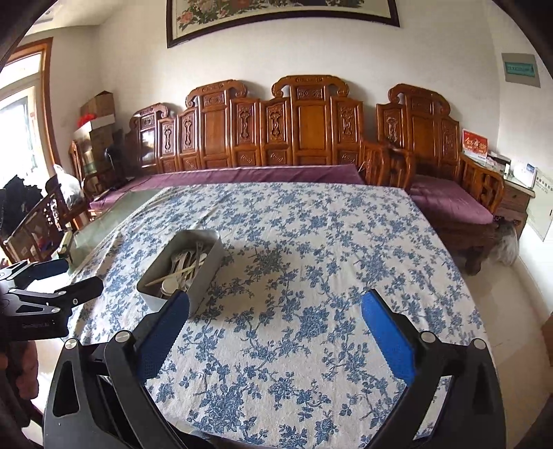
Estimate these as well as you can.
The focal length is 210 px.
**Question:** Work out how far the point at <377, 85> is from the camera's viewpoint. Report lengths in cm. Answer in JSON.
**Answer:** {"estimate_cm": 107.8}

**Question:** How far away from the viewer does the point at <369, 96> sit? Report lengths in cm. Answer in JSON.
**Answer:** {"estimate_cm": 113.9}

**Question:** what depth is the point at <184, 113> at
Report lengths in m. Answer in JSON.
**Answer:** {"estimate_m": 1.401}

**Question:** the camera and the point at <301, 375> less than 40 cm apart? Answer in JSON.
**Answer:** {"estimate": true}

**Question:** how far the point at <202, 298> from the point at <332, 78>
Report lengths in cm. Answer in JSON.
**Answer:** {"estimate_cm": 145.2}

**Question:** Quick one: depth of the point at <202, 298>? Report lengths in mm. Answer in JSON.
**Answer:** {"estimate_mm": 377}

